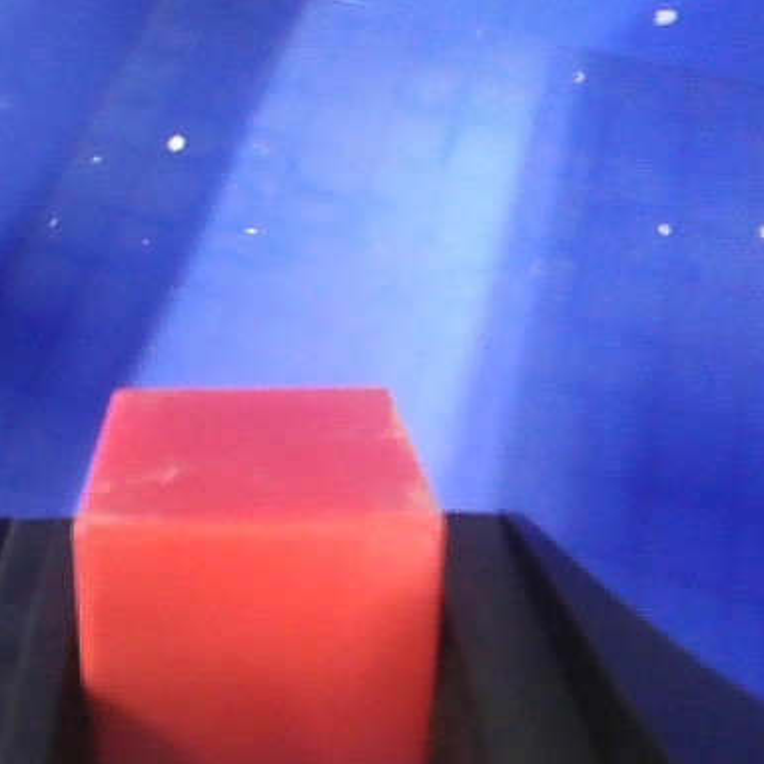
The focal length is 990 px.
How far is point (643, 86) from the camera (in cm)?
44.8
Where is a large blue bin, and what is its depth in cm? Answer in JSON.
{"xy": [521, 148], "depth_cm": 42.9}
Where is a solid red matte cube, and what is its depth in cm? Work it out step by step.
Position in the image: (260, 527)
Edges: (78, 605), (439, 605)
Size in the image = 439 - 78 = 361 px
Real size ≈ 3.4 cm
Distance from the camera = focal length × real size / size in the image = 990 × 3.4 / 361 = 9.3 cm
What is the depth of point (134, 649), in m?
0.093
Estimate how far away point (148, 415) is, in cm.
11.4
